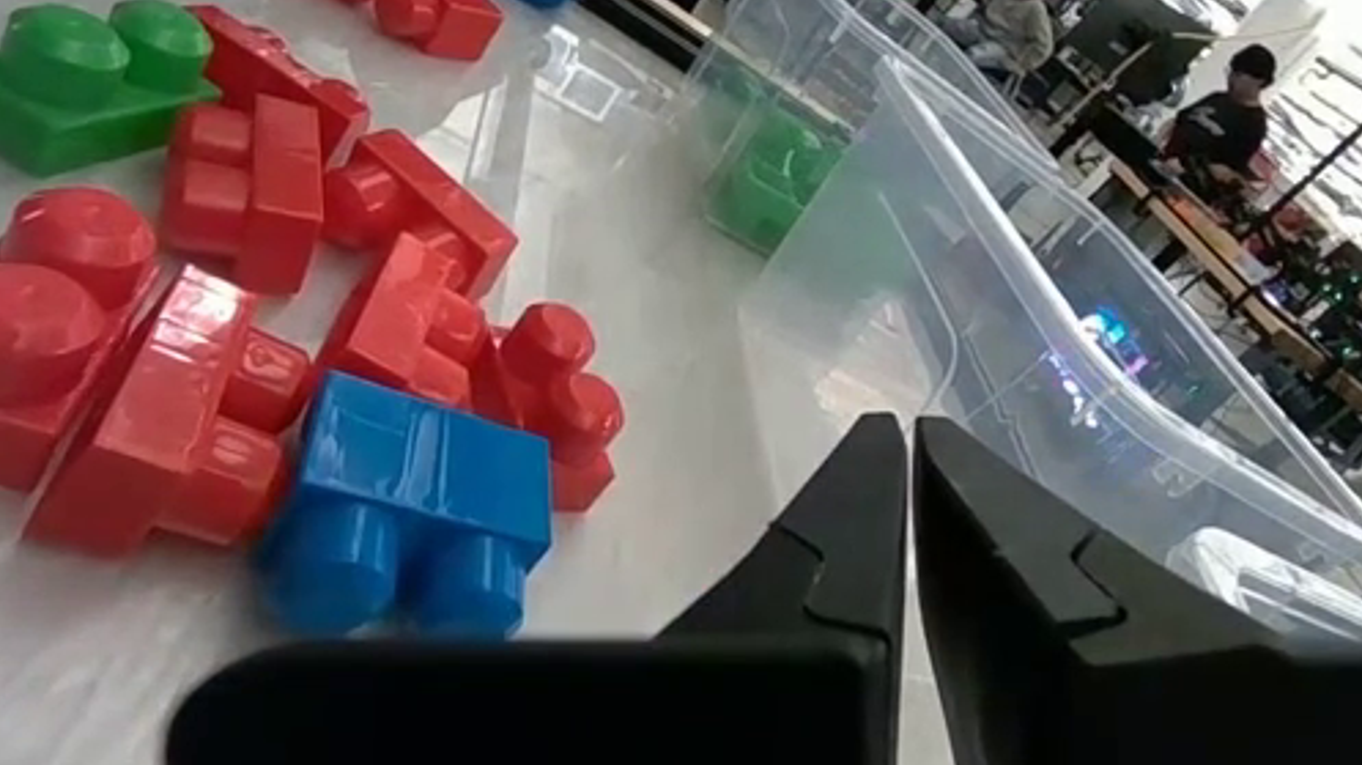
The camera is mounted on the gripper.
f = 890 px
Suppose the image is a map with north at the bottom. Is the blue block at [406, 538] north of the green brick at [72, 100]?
yes
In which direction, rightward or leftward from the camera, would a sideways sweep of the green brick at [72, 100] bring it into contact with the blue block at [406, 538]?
rightward
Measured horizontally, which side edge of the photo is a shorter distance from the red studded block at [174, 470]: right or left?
left
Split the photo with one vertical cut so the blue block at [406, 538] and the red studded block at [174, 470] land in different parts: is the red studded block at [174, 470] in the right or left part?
left
